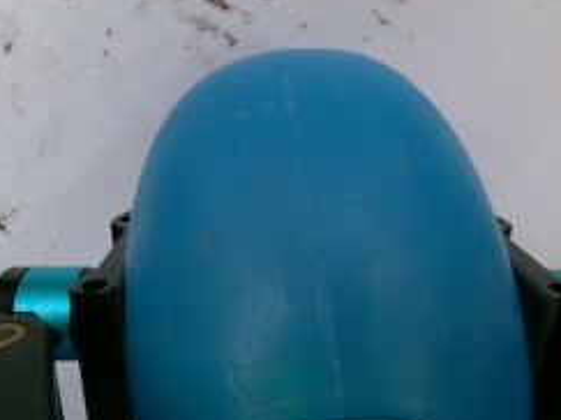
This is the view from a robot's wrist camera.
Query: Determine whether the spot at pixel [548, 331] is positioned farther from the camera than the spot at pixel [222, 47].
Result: No
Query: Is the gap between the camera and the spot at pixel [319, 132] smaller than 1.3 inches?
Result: No
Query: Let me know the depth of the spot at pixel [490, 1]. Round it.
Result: Its depth is about 8 inches.
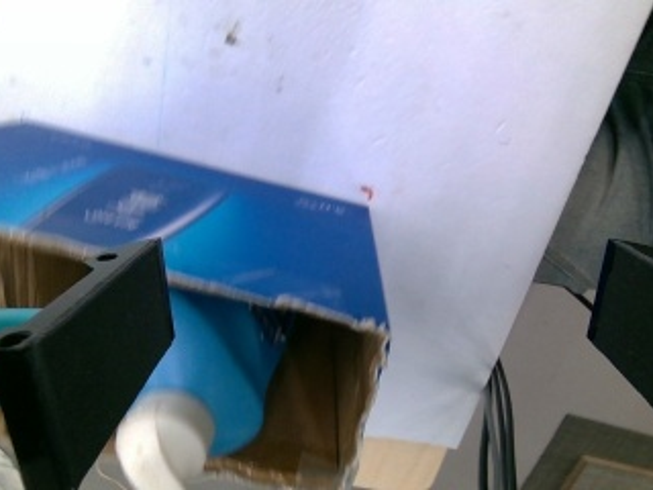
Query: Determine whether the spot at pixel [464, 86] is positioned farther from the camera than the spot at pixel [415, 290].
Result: No
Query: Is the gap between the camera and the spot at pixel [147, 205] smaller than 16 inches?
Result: Yes
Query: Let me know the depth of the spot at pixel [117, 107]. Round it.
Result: Its depth is about 12 inches.
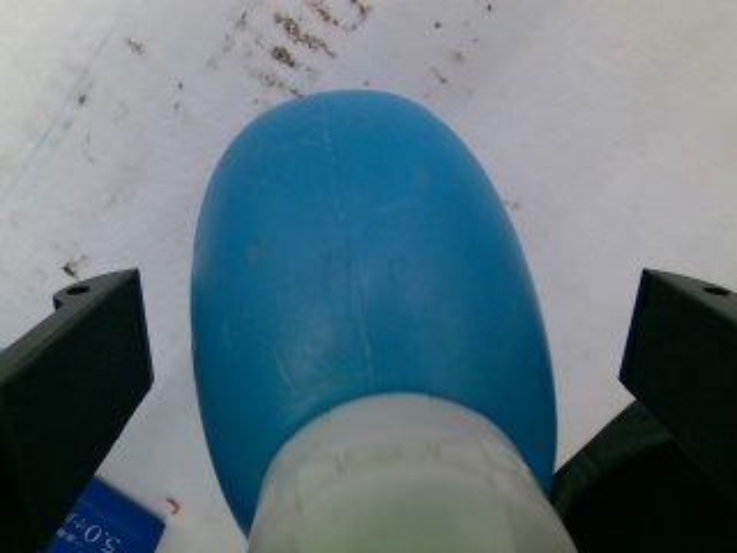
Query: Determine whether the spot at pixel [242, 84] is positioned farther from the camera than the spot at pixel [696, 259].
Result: No
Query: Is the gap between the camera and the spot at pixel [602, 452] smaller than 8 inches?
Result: No
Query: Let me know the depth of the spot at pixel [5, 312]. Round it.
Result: Its depth is about 9 inches.
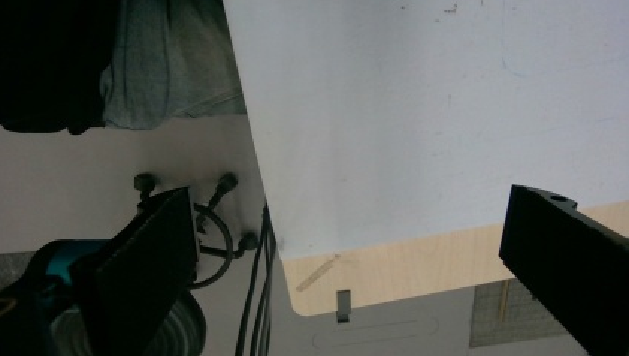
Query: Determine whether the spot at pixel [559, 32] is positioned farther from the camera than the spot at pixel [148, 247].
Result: Yes
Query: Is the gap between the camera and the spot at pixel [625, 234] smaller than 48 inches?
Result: Yes
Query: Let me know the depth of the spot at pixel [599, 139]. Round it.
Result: Its depth is about 17 inches.
